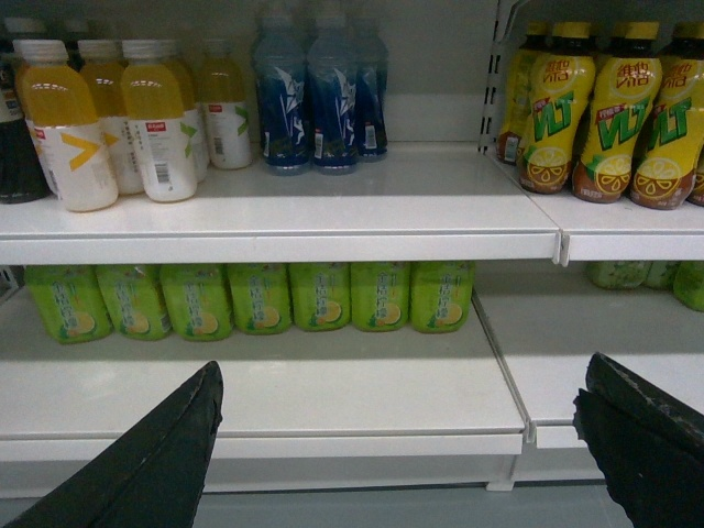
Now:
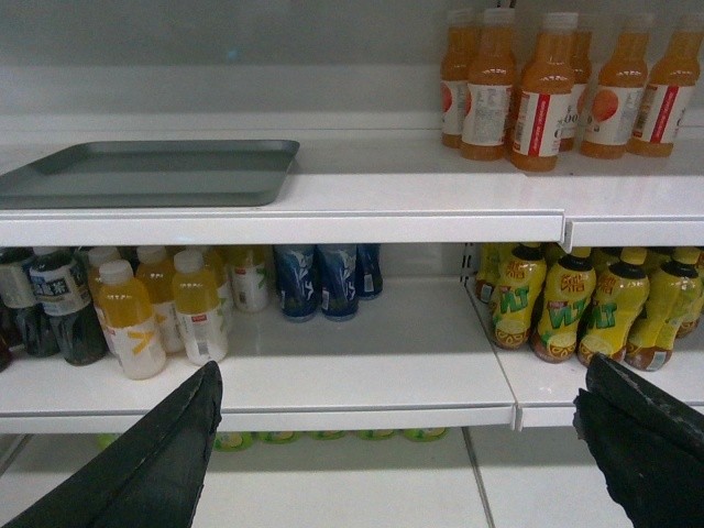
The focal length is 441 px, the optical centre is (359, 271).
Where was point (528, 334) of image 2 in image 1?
[569, 170]
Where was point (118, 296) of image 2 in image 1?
[47, 85]
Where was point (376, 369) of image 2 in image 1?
[381, 205]
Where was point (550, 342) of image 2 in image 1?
[599, 170]
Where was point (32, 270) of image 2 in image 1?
out of view
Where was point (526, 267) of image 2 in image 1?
[570, 65]
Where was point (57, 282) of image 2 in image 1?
out of view
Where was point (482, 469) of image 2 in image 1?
[508, 357]
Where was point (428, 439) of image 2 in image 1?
[442, 329]
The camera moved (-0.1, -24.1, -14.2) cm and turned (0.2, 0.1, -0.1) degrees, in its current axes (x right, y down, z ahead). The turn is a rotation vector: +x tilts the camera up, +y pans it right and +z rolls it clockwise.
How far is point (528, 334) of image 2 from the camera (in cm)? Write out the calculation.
In image 1: (569, 170)
Lens distortion: small
Corrected for the turn = (569, 170) rotated by (-0.2, -0.1, 0.1) degrees = (568, 172)
Parallax in y = 172 - 334 = -162 px
Pixels from centre = 172 - 271 = -99 px
Depth = (focal length · move down - pixels from centre · move ahead) / parallax = (441 · (-24.1) - (-99) · (-14.2)) / (-162) = (-10628.1 - 1405.8) / (-162) = -12033.9 / (-162) = 74.3 cm
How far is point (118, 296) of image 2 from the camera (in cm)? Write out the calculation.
In image 1: (47, 85)
Lens distortion: small
Corrected for the turn = (47, 85) rotated by (-0.2, -0.1, 0.1) degrees = (47, 86)
Parallax in y = 86 - 296 = -210 px
Pixels from centre = 86 - 271 = -185 px
Depth = (focal length · move down - pixels from centre · move ahead) / parallax = (441 · (-24.1) - (-185) · (-14.2)) / (-210) = (-10628.1 - 2627) / (-210) = -13255.1 / (-210) = 63.1 cm
